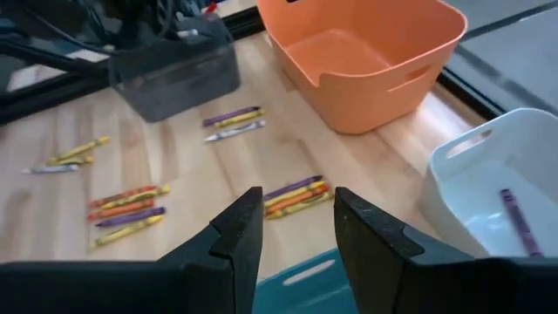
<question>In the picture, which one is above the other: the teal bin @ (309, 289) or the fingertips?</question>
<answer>The fingertips.</answer>
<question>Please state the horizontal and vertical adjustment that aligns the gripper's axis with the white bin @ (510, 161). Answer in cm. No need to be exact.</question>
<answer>right: 26; down: 6</answer>
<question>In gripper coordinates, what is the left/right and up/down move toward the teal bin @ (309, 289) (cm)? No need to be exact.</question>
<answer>right: 2; down: 15</answer>
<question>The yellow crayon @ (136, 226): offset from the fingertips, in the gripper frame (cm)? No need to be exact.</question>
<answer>left: 19; down: 15; forward: 20</answer>
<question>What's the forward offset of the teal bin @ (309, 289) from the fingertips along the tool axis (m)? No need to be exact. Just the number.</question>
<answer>0.10</answer>
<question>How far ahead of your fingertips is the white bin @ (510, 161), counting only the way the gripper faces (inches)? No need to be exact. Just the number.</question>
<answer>8</answer>
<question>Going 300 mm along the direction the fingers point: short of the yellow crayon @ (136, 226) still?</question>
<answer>No.</answer>
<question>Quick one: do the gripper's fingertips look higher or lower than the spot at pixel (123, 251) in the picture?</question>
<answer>Higher.</answer>
